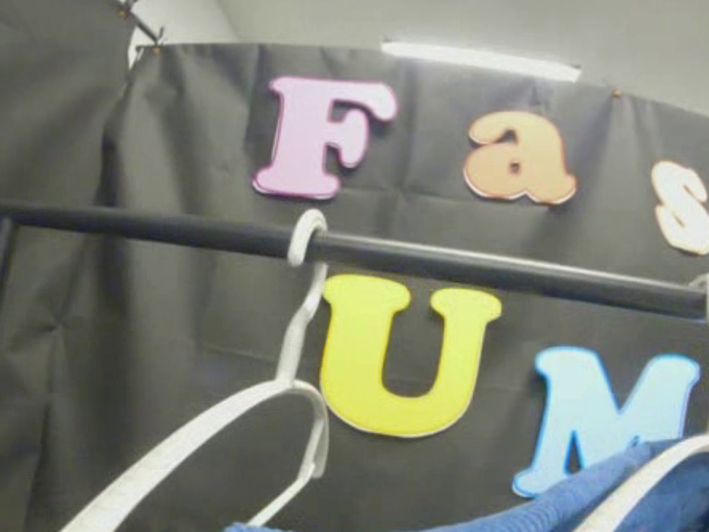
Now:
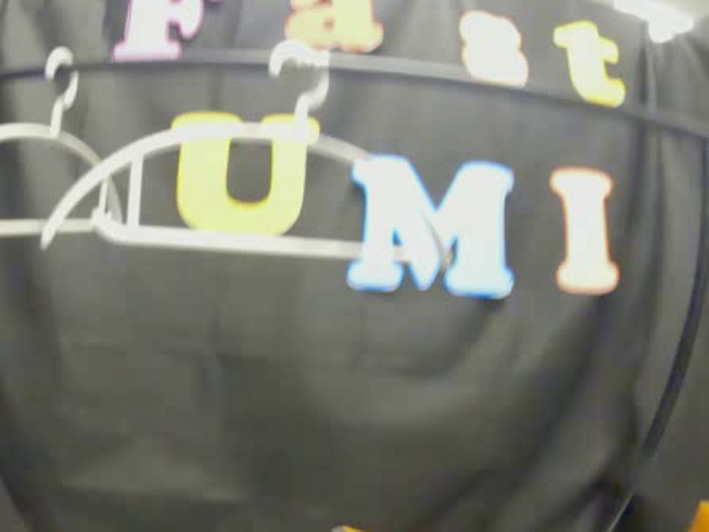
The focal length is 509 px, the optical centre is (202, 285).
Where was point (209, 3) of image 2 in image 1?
[376, 127]
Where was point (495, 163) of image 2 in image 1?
[683, 358]
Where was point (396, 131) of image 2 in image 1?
[583, 313]
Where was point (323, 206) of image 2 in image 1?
[496, 398]
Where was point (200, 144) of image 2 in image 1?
[356, 314]
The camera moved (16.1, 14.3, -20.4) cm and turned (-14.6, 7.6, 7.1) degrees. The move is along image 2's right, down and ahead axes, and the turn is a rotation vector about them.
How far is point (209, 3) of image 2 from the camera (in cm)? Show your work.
In image 1: (376, 127)
Lens distortion: too large to triangulate
Depth by eye ≈ 110.8 cm
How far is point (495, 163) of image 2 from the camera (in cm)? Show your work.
In image 1: (683, 358)
Lens distortion: too large to triangulate
Depth by eye ≈ 90.5 cm
